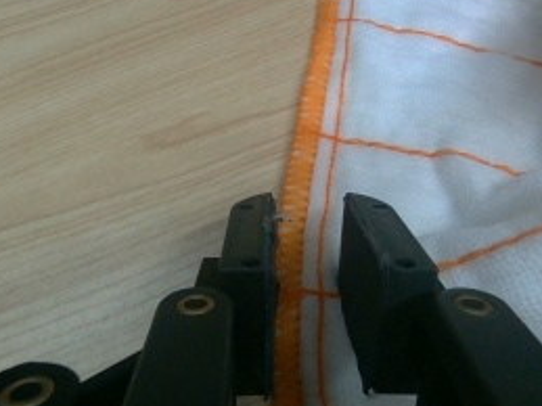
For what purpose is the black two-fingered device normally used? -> Gripping and holding objects
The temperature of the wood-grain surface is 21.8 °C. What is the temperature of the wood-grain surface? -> The temperature of the wood-grain surface is 21.8 °C.
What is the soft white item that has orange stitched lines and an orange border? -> A piece of cloth
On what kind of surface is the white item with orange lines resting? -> On a light wood-grain surface
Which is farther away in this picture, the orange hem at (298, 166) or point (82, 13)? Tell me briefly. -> Point (82, 13) lies farther out.
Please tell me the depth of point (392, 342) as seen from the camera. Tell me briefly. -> About 3.0in.
